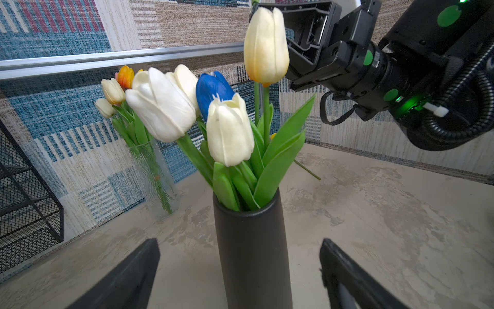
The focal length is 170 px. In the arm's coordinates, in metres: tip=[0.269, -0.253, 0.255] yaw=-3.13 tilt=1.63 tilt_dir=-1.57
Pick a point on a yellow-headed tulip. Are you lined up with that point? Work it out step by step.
Yellow-headed tulip: pixel (266, 58)
Spot straight below the gripper: below the picture
Error right in the picture ≈ 0.035 m
Error up in the picture ≈ 0.060 m
Picture right, in the arm's axes = (cos(yaw), sin(yaw)) = (cos(-3.13), sin(-3.13)) = (-1.000, -0.012)
Picture up, in the arm's axes = (-sin(yaw), cos(yaw)) = (0.012, -1.000)
Move = error right × picture right + error up × picture up = 0.035 × (-1.000, -0.012) + 0.060 × (0.012, -1.000) = (-0.034, -0.060) m
Target = tip + move = (0.269, -0.253) + (-0.034, -0.060) = (0.235, -0.313) m
Length of the move = √((-0.034)² + (-0.060)²) = 0.069 m
Lined up (within 0.02 m)? 0.069 ≥ 0.02, so no
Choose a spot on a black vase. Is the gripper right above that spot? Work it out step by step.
Black vase: pixel (251, 235)
Spot straight below the gripper: below the picture
Error right in the picture ≈ 0.007 m
Error up in the picture ≈ 0.052 m
Picture right, in the arm's axes = (cos(yaw), sin(yaw)) = (cos(-3.13), sin(-3.13)) = (-1.000, -0.012)
Picture up, in the arm's axes = (-sin(yaw), cos(yaw)) = (0.012, -1.000)
Move = error right × picture right + error up × picture up = 0.007 × (-1.000, -0.012) + 0.052 × (0.012, -1.000) = (-0.006, -0.052) m
Target = tip + move = (0.269, -0.253) + (-0.006, -0.052) = (0.263, -0.305) m
Length of the move = √((-0.006)² + (-0.052)²) = 0.052 m
Lined up (within 0.02 m)? 0.052 ≥ 0.02, so no
